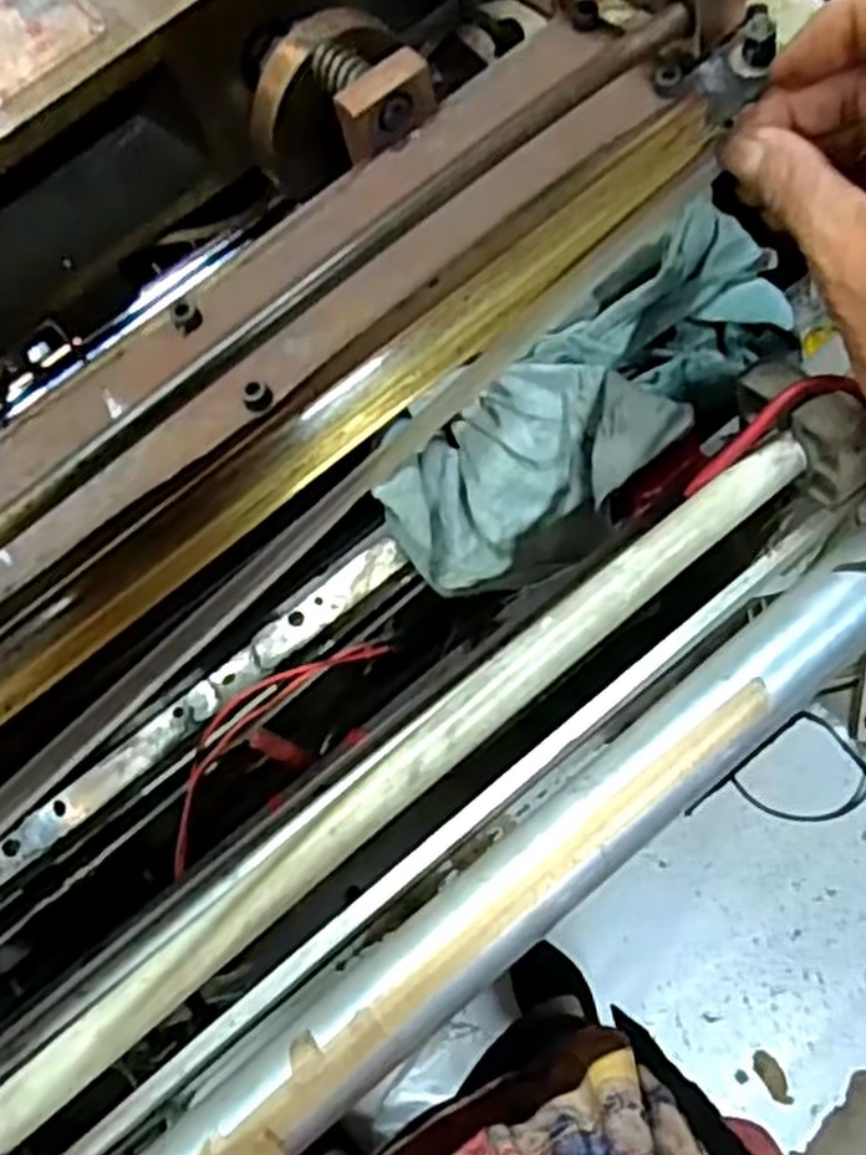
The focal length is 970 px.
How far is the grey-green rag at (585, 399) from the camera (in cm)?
47.9
